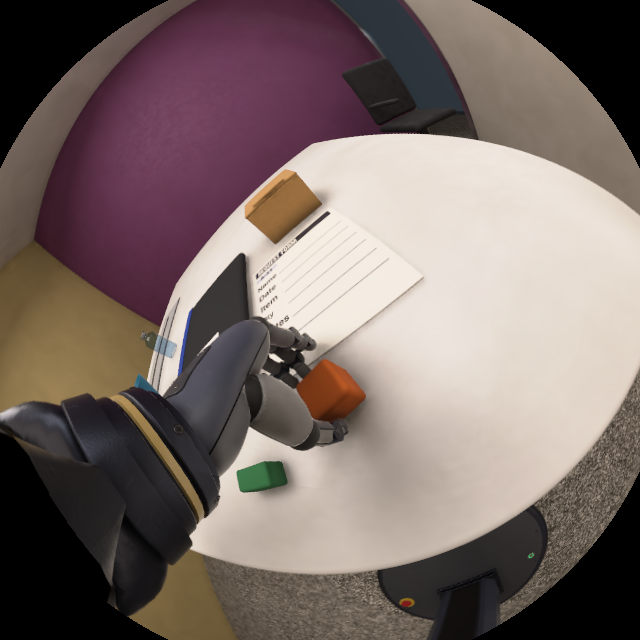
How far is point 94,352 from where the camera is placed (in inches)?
51.40

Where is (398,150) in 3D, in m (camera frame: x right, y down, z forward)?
(0.183, -0.396, 0.364)

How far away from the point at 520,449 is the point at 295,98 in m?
2.429

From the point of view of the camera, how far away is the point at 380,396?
17.1 cm

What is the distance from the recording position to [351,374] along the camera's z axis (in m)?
0.198

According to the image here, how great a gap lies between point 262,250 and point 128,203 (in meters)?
2.186

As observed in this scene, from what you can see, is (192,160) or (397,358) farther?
(192,160)

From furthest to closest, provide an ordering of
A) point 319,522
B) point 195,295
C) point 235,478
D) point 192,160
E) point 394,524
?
point 192,160
point 195,295
point 235,478
point 319,522
point 394,524

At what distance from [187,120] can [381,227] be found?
86.94 inches

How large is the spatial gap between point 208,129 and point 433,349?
2.281 meters

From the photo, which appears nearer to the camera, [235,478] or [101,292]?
[235,478]

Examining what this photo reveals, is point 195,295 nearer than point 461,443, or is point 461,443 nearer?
point 461,443

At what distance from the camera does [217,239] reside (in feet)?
3.382

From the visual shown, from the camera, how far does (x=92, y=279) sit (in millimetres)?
1520

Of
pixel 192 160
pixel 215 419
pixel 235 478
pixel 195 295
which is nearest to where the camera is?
pixel 215 419

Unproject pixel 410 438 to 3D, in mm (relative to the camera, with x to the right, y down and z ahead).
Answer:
(70, 92, 138)

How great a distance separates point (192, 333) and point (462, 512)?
1.916 feet

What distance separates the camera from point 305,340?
195mm

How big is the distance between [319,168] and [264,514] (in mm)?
856

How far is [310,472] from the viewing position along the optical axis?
0.554 ft

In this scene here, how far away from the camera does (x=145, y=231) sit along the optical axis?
1.560 m

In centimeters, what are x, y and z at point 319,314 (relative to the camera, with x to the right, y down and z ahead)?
(-0.1, -0.7, 25.8)

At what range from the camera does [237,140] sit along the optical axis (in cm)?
135.1
